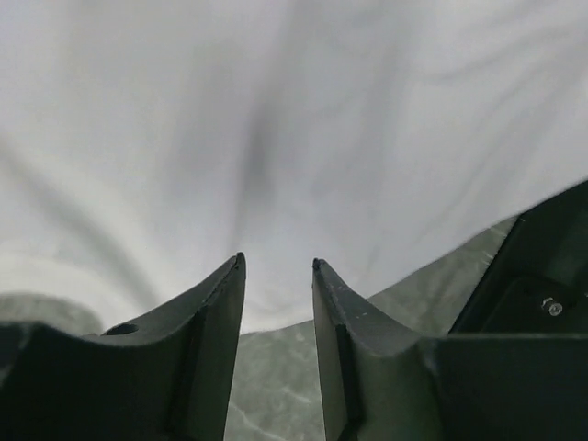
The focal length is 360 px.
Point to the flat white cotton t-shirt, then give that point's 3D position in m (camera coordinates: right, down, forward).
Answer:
[276,138], at (-0.009, -0.047, 0.200)

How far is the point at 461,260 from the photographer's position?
0.24 m

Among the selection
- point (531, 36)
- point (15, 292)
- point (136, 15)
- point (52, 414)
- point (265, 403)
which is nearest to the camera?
point (52, 414)

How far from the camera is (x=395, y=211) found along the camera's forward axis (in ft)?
0.74

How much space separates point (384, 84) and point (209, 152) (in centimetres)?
10.3

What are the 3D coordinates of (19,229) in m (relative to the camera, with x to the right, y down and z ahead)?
(-0.156, 0.004, 0.203)

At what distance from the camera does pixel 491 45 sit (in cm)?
19.4

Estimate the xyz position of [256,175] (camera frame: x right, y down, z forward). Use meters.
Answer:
(-0.021, -0.027, 0.207)

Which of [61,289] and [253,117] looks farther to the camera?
[61,289]

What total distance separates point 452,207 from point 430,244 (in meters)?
0.03

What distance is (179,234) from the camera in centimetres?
21.5

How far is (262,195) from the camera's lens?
0.21 m

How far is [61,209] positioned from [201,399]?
16.9cm

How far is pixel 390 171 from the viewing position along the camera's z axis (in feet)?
0.70

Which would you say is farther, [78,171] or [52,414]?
[78,171]

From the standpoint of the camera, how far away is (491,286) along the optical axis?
0.25 meters

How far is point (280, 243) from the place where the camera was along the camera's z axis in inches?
8.83

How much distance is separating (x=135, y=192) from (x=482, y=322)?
9.98 inches
